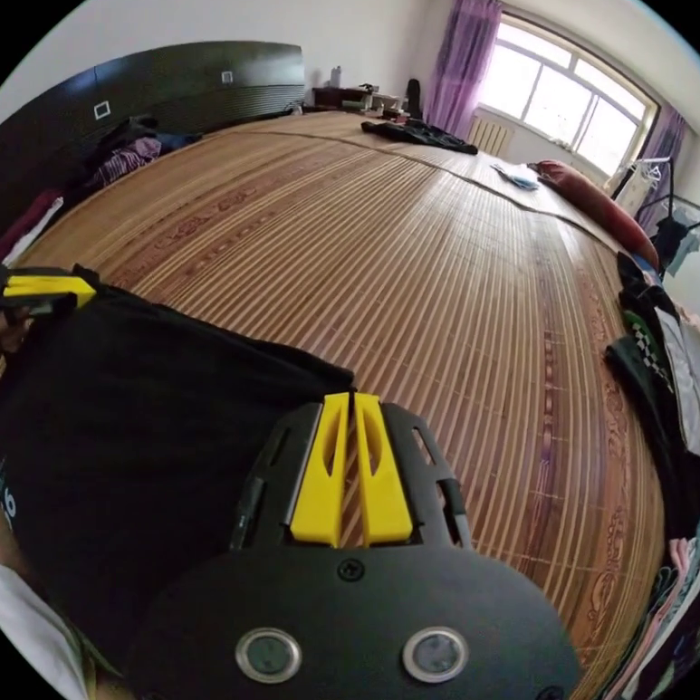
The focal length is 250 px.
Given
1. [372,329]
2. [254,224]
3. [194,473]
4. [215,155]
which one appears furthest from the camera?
[215,155]

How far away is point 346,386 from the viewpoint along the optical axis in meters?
0.23

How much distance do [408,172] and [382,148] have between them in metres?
0.26

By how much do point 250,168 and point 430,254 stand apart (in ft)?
1.74

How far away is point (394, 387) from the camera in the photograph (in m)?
0.24

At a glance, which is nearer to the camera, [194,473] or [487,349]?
[194,473]

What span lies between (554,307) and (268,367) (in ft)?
1.44

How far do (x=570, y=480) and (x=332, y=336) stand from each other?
0.30 m

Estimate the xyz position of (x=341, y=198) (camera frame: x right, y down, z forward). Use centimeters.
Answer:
(-1.7, -30.2, 46.4)

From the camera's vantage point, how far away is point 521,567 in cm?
14.1

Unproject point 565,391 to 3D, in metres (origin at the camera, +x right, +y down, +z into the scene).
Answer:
(0.268, 0.047, 0.247)

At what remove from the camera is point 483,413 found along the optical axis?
9.27 inches

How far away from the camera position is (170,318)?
0.763 ft

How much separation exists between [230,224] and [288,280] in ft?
0.64

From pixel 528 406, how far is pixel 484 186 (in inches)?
30.47

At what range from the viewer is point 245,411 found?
0.20 m

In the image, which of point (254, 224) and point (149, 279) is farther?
point (254, 224)

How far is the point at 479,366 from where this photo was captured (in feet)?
0.88

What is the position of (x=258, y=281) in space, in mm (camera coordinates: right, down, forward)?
(-116, -89, 310)

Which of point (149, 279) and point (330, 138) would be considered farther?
point (330, 138)

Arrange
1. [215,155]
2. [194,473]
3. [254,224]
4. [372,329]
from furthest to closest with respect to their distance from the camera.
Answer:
[215,155], [254,224], [372,329], [194,473]

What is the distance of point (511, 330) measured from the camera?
308 mm

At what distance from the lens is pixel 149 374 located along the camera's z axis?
0.661 ft
